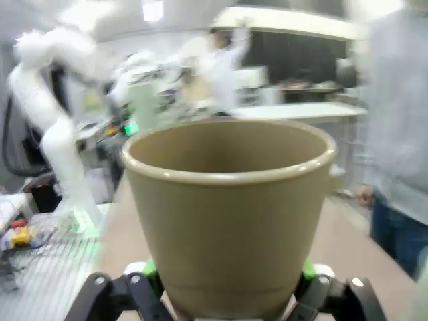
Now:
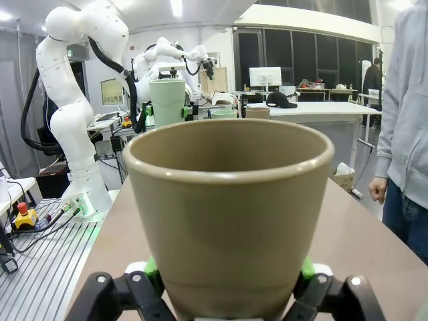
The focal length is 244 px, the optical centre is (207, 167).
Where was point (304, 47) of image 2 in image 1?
[280, 48]
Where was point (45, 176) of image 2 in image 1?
[31, 189]
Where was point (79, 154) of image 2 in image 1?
[69, 172]
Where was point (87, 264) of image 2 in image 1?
hidden
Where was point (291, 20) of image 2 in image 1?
[267, 21]
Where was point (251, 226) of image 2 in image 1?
on the gripper
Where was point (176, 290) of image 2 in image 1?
on the gripper
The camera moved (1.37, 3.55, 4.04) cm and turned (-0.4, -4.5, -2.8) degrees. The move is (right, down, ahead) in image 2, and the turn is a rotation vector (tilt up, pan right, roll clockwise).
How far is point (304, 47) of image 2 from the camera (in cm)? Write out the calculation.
Same point in image 1: (280, 48)
Lens distortion: too large to triangulate
Depth by eye ~ 440.2 cm
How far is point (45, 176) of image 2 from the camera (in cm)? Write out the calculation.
Same point in image 1: (31, 189)
Lens distortion: too large to triangulate
Depth by eye ~ 202.5 cm
